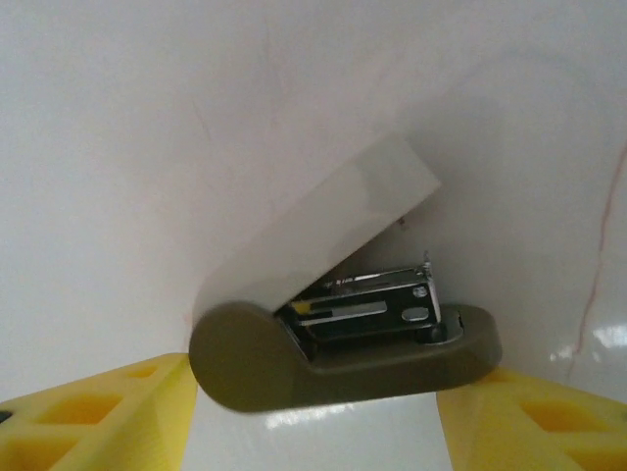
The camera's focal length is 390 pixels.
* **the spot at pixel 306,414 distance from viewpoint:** 11.4 centimetres
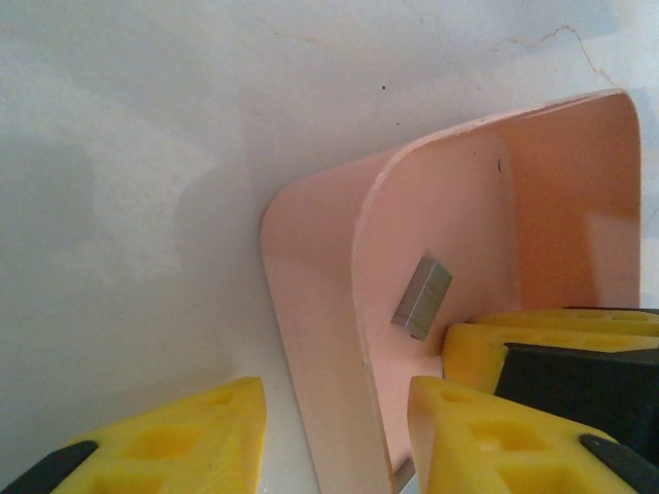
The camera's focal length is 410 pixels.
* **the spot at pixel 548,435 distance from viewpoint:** 6.4 centimetres
